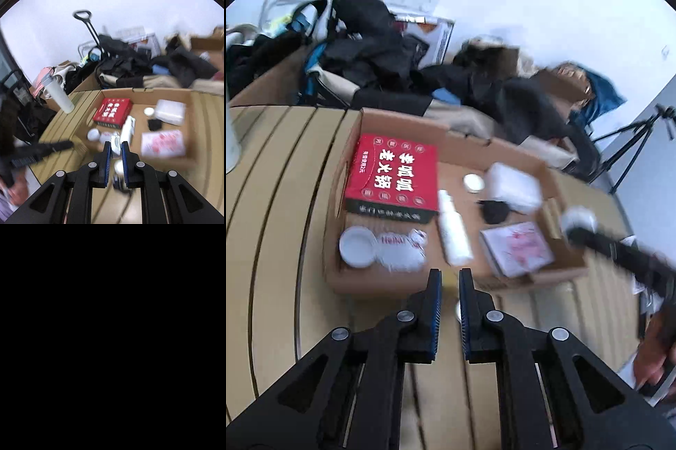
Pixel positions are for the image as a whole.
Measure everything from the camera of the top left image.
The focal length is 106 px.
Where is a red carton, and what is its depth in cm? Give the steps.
Pixel: (113, 112)
Endpoints: (105, 126), (120, 98)
Size in the image = sqrt((120 - 105)**2 + (126 - 98)**2) = 32 px
Real size ~ 11.1 cm
Depth = focal length * real size / size in the image = 106 * 11.1 / 32 = 36.8 cm
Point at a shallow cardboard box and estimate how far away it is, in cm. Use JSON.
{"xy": [161, 94], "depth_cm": 29.9}
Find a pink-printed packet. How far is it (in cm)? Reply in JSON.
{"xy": [162, 144], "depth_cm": 23.2}
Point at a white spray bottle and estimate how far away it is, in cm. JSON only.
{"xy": [128, 129], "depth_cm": 29.0}
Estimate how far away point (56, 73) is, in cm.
60.9
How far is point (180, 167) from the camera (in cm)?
16.6
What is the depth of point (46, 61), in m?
1.219
